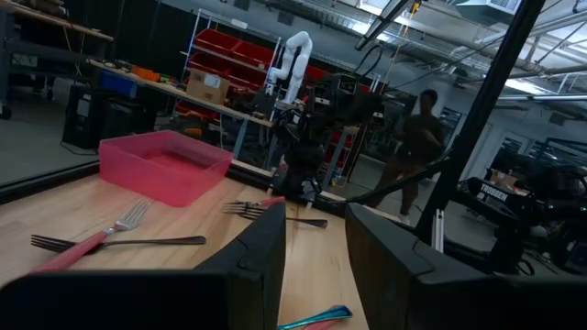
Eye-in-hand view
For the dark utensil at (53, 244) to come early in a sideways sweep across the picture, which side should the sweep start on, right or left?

left

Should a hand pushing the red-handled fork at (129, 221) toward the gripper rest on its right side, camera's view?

no

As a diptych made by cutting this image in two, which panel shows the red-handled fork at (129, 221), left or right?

left

